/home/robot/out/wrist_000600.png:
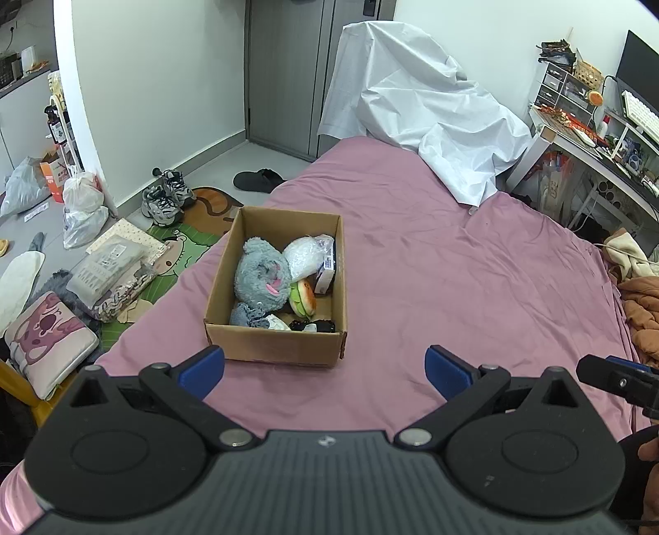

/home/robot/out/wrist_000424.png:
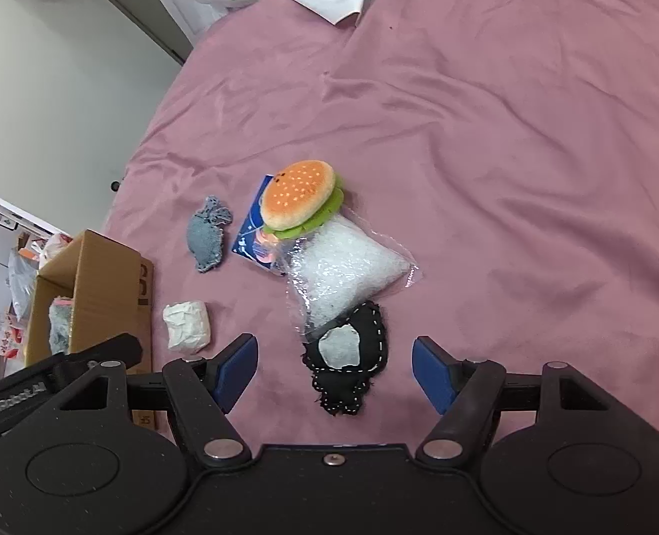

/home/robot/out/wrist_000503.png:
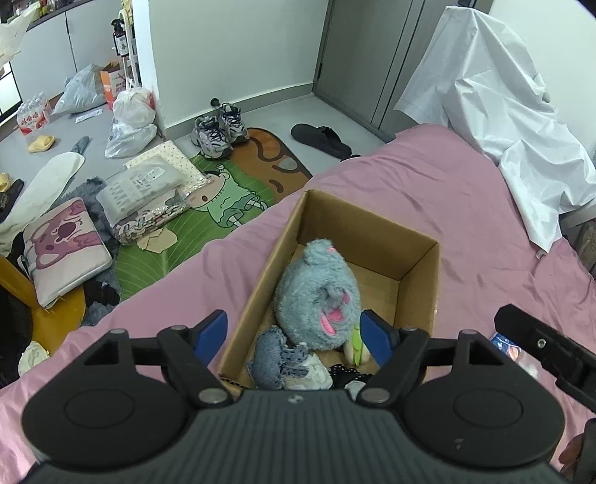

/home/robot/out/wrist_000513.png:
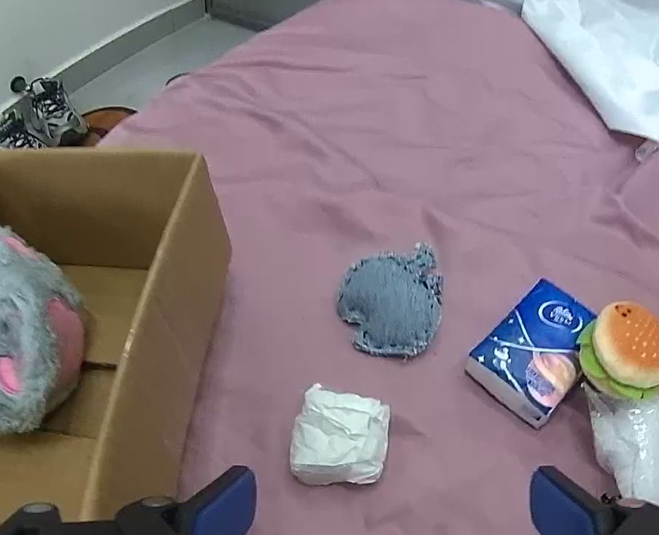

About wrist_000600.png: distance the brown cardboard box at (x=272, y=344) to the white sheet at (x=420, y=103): 34.8 inches.
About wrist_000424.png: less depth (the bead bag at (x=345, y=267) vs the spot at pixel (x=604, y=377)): The spot at pixel (x=604, y=377).
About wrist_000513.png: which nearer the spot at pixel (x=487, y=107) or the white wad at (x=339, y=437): The white wad at (x=339, y=437).
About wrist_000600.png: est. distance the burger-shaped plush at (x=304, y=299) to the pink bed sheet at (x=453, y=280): 10.4 inches.
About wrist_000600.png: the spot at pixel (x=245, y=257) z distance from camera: 16.3 inches.
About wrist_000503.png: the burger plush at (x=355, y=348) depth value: 10.0 inches.
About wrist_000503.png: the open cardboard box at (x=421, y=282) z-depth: 10.7 inches.
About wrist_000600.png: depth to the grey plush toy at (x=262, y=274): 16.0 inches.
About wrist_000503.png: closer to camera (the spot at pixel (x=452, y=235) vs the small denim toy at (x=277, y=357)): The small denim toy at (x=277, y=357).
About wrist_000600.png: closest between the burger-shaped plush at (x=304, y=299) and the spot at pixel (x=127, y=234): The burger-shaped plush at (x=304, y=299).
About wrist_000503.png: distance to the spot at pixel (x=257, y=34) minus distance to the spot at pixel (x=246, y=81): -7.7 inches.
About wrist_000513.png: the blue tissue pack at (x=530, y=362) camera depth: 10.3 inches.
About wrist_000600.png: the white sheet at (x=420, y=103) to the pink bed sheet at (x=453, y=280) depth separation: 13.6 inches.
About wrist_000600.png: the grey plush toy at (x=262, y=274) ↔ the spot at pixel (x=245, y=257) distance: 1.4 inches.
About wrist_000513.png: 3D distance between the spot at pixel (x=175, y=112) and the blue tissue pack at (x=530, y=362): 13.4 inches.
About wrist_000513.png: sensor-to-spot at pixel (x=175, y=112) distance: 17.1 inches.
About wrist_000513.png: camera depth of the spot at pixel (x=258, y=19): 58.7 inches.
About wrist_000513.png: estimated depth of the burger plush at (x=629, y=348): 9.2 inches.
